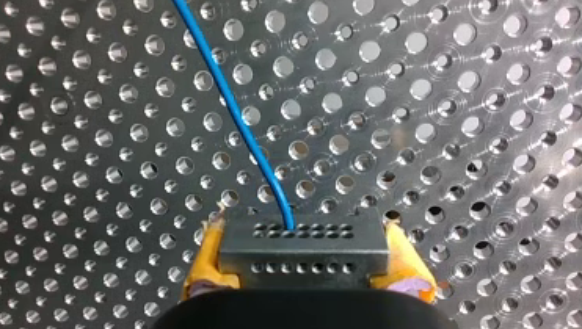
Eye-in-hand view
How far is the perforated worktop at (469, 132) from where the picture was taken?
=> approximately 213mm
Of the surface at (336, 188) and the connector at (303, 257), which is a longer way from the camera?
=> the surface at (336, 188)
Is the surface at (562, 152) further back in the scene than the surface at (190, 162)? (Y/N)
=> N
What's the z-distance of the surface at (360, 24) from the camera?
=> approximately 210mm
